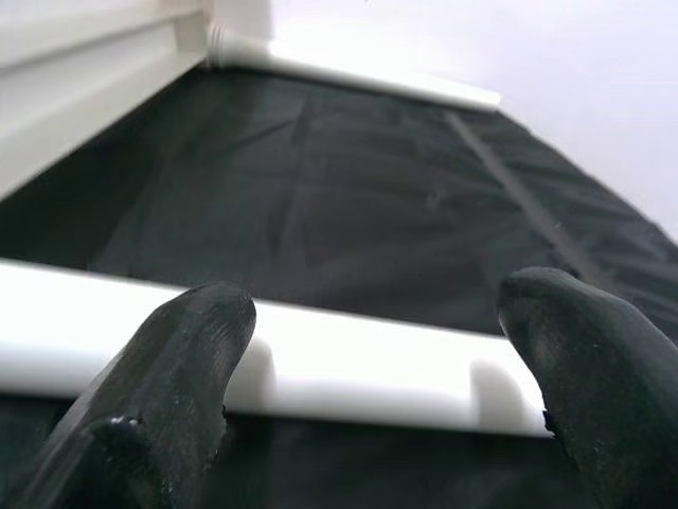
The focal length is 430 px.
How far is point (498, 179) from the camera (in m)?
0.347
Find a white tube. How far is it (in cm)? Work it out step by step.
Location: (229, 48)
Opposite edges: (208, 43), (498, 102)
Size in pixels = sqrt((498 - 208)^2 + (102 - 43)^2) = 296 px
Real size: about 35.6 cm
Distance = focal length * real size / size in pixels = 430 * 35.6 / 296 = 51.7 cm
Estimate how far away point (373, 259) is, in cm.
21.4
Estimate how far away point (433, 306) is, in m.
0.190
